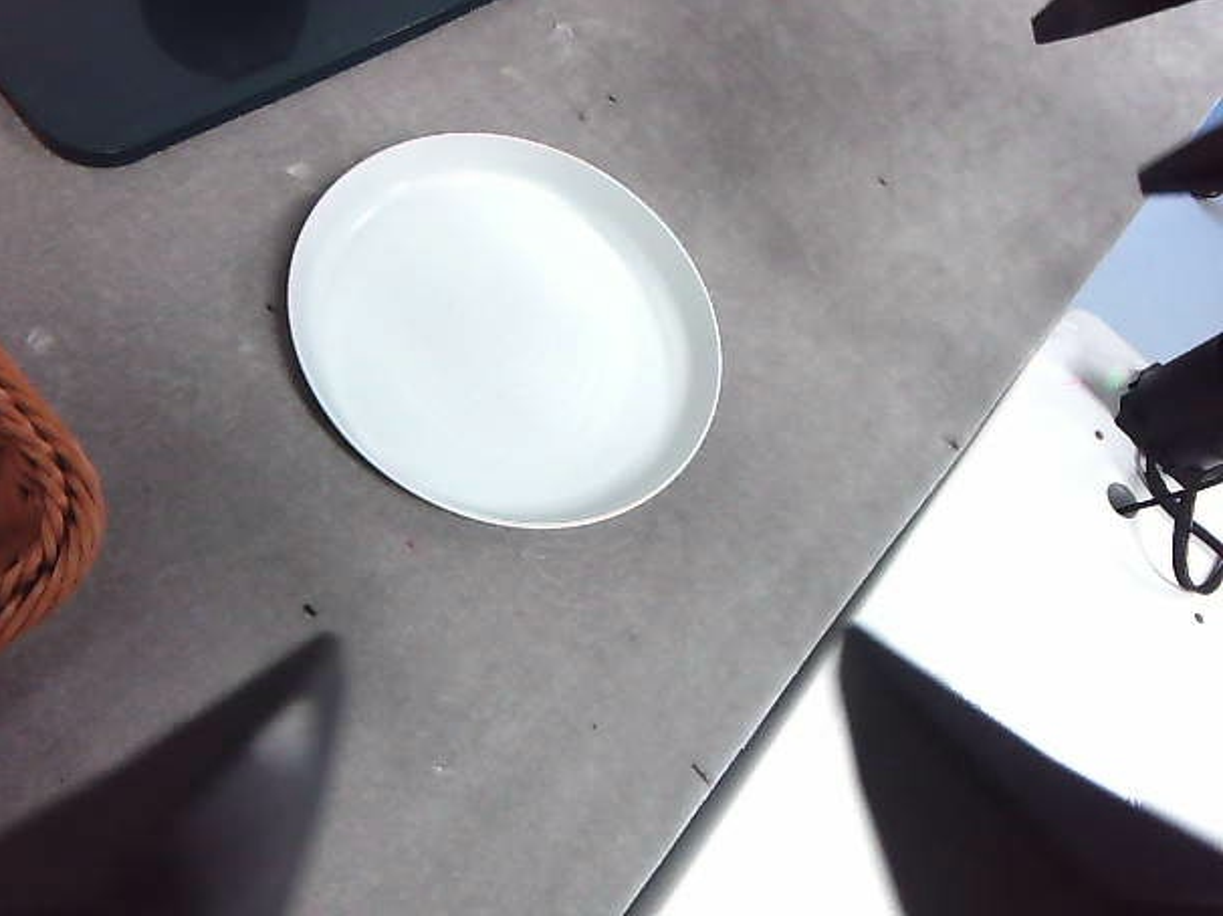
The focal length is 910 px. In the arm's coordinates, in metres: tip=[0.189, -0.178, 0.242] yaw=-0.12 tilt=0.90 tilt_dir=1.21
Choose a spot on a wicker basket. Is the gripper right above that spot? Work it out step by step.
Wicker basket: pixel (19, 511)
Going straight down, the gripper lands at: (404, 829)
Offset right in the image ~ -0.122 m
Offset up in the image ~ 0.073 m
Image right, in the arm's axes = (cos(yaw), sin(yaw)) = (cos(-0.12), sin(-0.12)) = (0.993, -0.120)
Image up, in the arm's axes = (-sin(yaw), cos(yaw)) = (0.120, 0.993)
Move = offset right * image right + offset up * image up = -0.122 * (0.993, -0.120) + 0.073 * (0.120, 0.993) = (-0.112, 0.087) m
Target = tip + move = (0.189, -0.178) + (-0.112, 0.087) = (0.077, -0.091) m
Distance to move = sqrt((-0.112)**2 + 0.087**2) = 0.142 m
Lined up (within 0.02 m)? 0.142 >= 0.02, so no
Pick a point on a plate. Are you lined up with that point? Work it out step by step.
Plate: pixel (503, 321)
Going straight down, the gripper lands at: (404, 829)
Offset right in the image ~ 0.020 m
Offset up in the image ~ 0.201 m
Image right, in the arm's axes = (cos(yaw), sin(yaw)) = (cos(-0.12), sin(-0.12)) = (0.993, -0.120)
Image up, in the arm's axes = (-sin(yaw), cos(yaw)) = (0.120, 0.993)
Move = offset right * image right + offset up * image up = 0.020 * (0.993, -0.120) + 0.201 * (0.120, 0.993) = (0.044, 0.197) m
Target = tip + move = (0.189, -0.178) + (0.044, 0.197) = (0.233, 0.019) m
Distance to move = sqrt(0.044**2 + 0.197**2) = 0.202 m
Lined up (within 0.02 m)? 0.202 >= 0.02, so no
